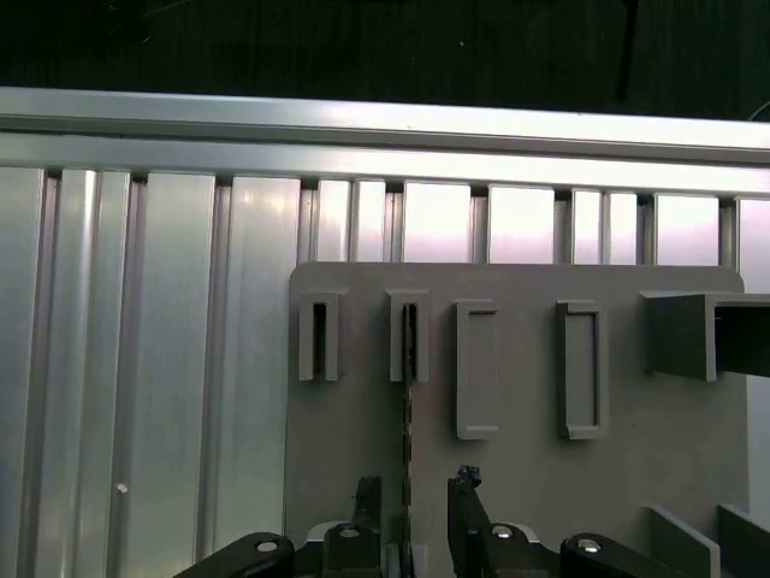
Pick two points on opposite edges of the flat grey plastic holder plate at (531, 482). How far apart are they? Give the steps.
True size: about 20.7 cm
Opposite edges: (288, 420), (745, 420)
Apparent size = 745 - 288 = 457 px
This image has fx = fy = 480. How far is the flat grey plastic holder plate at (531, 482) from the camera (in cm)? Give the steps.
Distance = focal length * true size / apparent size = 480 * 20.7 / 457 = 21.7 cm
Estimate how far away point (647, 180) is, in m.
0.224
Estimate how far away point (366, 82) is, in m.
1.047
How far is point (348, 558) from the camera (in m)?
0.108
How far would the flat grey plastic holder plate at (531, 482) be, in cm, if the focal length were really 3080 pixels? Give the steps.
Distance = focal length * true size / apparent size = 3080 * 20.7 / 457 = 139.5 cm
